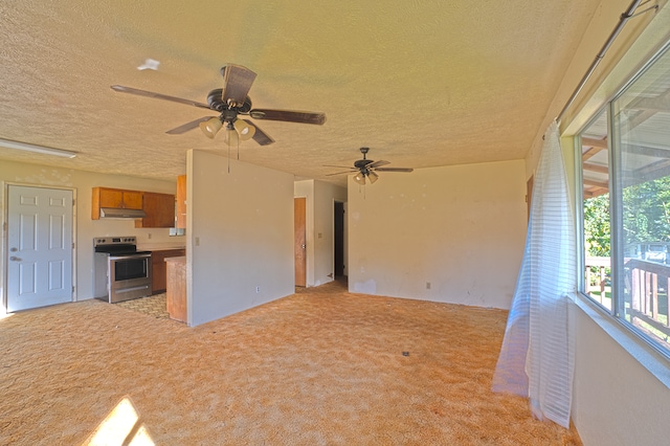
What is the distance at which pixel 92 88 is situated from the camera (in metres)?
2.07

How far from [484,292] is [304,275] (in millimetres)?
3499

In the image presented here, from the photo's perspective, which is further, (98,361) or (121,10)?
(98,361)

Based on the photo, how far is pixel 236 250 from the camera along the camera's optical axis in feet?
14.6

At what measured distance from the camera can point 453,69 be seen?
1871mm

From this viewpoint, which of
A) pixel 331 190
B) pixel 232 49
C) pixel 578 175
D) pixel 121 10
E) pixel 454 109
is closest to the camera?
pixel 121 10

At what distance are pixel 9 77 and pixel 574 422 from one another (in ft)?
14.3

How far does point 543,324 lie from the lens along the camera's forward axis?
192 centimetres

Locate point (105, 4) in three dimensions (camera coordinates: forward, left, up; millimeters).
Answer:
(1288, 1032, 980)

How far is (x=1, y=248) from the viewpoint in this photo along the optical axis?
4.34m

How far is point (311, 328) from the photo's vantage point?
146 inches

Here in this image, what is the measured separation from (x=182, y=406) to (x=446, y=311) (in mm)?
3644

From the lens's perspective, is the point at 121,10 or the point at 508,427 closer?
the point at 121,10

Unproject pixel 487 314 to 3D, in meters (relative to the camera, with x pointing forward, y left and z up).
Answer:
(4.25, -2.26, -1.36)

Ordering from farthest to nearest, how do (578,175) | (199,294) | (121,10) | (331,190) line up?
(331,190) → (199,294) → (578,175) → (121,10)

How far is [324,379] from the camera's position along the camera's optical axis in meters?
2.49

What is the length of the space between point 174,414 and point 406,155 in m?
3.86

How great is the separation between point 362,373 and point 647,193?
2299 millimetres

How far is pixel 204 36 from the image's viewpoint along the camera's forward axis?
1.50m

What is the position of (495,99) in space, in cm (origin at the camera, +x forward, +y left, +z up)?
(234, -131, 100)

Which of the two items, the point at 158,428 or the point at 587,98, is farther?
the point at 158,428

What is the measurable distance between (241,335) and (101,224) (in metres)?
4.16

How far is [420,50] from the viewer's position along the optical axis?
5.44 feet
